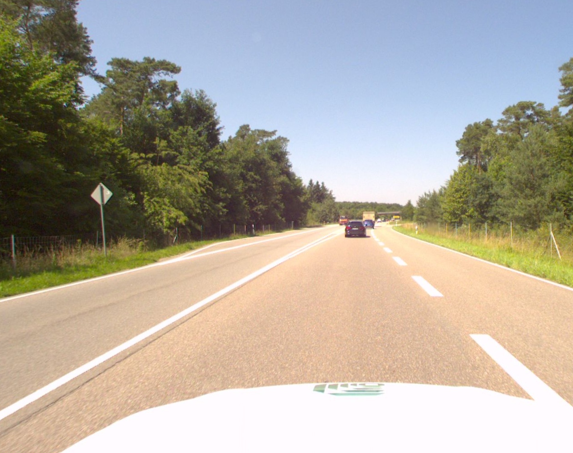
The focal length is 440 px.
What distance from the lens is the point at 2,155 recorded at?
19.5 metres

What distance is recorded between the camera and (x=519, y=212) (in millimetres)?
31807

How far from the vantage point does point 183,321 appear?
6.94 metres

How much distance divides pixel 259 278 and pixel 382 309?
16.4ft

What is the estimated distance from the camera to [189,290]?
10054 mm

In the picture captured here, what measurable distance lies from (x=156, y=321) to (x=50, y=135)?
18660 millimetres

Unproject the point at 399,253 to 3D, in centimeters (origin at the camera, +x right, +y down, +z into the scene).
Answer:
(507, 118, 1900)

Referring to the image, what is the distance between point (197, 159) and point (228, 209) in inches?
685

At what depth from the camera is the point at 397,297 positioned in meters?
8.39

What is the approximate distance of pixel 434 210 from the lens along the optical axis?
71552 millimetres

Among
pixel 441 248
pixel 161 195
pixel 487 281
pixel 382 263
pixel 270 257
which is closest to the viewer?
pixel 487 281

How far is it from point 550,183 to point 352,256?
23.6 meters

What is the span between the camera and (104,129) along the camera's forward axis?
31746 mm

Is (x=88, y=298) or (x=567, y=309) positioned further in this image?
(x=88, y=298)

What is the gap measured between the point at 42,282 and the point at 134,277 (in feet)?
6.85

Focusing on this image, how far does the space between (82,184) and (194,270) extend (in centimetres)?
1221

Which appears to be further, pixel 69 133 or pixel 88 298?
pixel 69 133

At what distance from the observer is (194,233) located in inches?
1589

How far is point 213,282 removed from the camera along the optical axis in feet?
36.2

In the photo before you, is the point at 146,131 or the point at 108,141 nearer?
the point at 108,141

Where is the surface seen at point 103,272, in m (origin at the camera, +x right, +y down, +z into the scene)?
(-5.09, 1.29, 13.40)

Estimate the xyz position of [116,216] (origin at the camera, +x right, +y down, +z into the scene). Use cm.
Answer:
(-842, -55, 2361)

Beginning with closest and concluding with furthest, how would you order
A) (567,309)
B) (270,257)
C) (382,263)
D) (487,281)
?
(567,309) → (487,281) → (382,263) → (270,257)
